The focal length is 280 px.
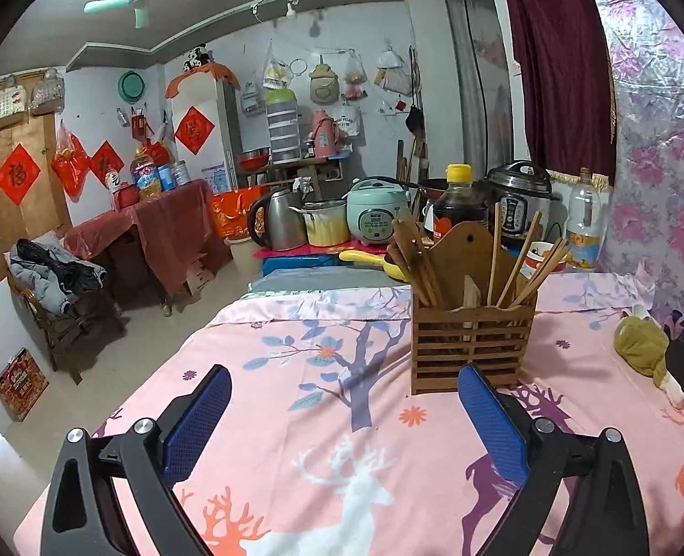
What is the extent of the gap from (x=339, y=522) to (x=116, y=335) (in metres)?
2.01

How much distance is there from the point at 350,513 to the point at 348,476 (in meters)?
0.04

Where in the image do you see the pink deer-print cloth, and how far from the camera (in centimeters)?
(344, 434), 27.1 centimeters

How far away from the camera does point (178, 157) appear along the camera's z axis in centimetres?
212.7

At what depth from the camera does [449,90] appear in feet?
5.63

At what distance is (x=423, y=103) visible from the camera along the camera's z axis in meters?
1.81

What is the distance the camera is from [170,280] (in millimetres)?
1517

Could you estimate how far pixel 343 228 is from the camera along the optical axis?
97.5 centimetres

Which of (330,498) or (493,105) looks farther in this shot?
(493,105)

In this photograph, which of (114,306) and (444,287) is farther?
(114,306)

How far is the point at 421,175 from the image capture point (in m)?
2.13

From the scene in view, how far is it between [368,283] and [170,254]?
1.41m

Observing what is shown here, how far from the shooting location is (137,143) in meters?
1.99

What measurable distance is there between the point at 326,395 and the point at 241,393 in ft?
0.39

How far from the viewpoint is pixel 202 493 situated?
19.3 cm

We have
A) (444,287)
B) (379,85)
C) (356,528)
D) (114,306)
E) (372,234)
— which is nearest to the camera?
(356,528)

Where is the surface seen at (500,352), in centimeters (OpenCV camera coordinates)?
(18.5, 8.6, 28.4)

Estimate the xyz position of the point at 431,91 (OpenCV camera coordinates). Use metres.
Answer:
(0.683, -1.450, 1.750)
